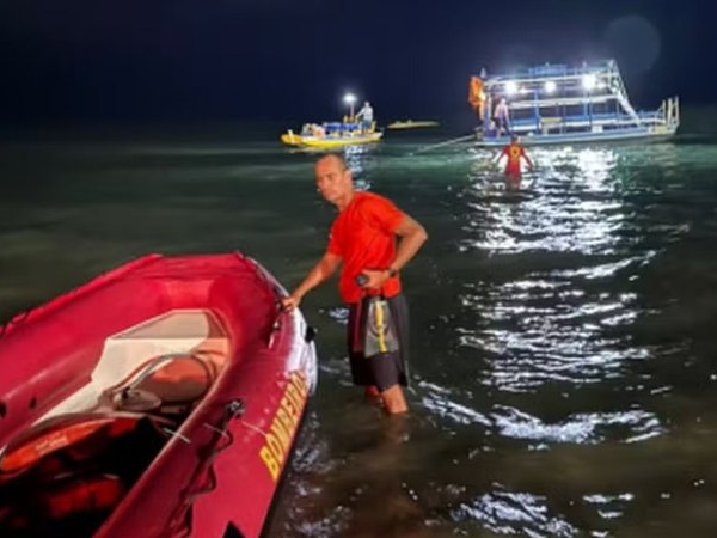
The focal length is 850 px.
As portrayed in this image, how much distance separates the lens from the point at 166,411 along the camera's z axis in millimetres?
5594

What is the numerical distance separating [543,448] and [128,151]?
153 ft

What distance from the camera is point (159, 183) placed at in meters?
28.1

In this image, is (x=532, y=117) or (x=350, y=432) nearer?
(x=350, y=432)

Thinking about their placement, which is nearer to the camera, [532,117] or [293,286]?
[293,286]

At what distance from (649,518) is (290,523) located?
2043mm

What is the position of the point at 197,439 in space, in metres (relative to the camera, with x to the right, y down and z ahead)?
(-0.74, 0.78, 3.91)

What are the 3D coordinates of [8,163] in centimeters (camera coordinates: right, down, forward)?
(-1703, -515, 4151)

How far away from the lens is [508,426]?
6.22 meters

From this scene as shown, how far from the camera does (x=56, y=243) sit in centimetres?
1552

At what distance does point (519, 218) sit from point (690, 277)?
5.95 m

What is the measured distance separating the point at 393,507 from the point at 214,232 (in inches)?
478

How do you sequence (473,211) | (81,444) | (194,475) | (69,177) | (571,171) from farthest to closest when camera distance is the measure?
1. (69,177)
2. (571,171)
3. (473,211)
4. (81,444)
5. (194,475)

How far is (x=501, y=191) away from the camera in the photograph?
68.6ft

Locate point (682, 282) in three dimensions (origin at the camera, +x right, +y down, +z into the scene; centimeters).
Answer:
(395, 17, 1040)

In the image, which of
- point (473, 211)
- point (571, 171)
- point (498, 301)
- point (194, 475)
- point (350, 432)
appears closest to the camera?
point (194, 475)

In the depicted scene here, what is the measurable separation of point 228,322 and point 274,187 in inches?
746

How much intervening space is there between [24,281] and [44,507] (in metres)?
8.67

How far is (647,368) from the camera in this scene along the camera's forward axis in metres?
7.31

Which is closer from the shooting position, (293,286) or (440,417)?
(440,417)

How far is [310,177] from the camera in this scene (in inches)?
1079

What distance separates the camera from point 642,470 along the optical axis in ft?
17.8

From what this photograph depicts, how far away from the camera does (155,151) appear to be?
160 ft
